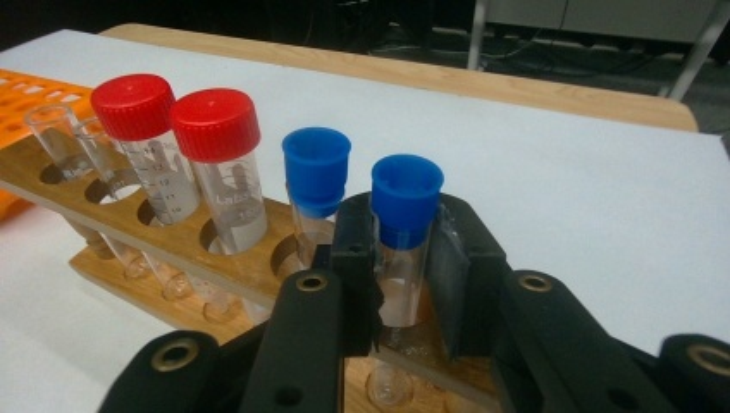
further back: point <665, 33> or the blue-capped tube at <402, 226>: point <665, 33>
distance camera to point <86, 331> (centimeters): 19.7
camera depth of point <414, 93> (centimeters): 35.8
